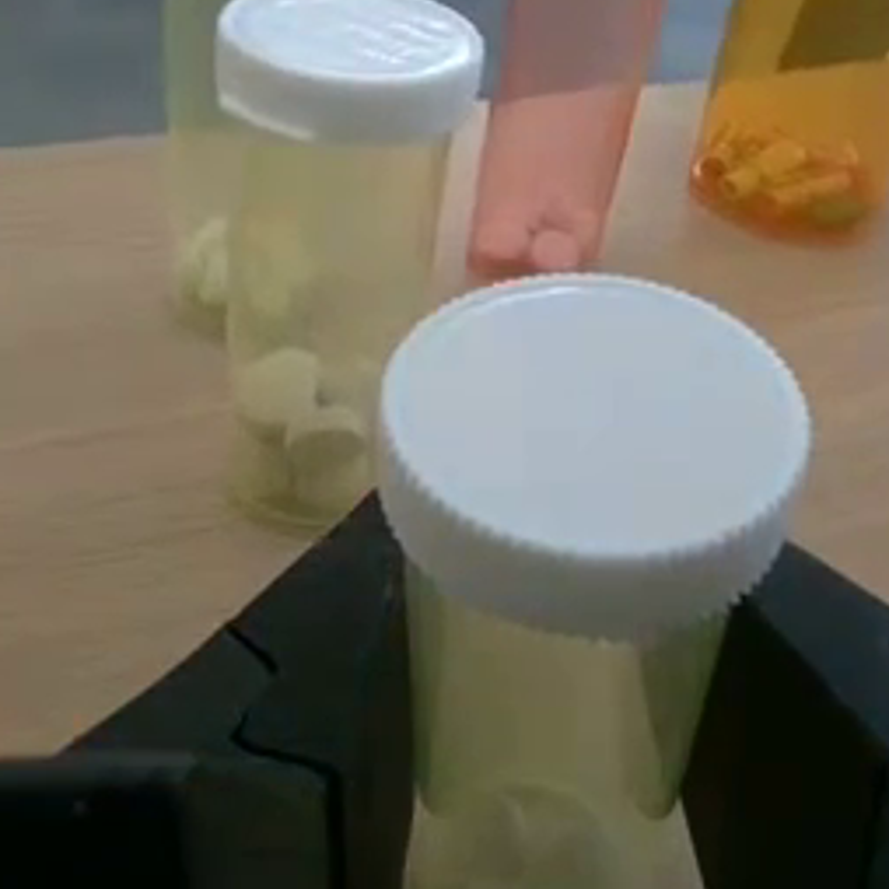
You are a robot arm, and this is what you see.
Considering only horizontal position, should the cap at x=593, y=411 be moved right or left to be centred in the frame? left
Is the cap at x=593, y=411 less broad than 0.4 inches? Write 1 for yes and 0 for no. 0
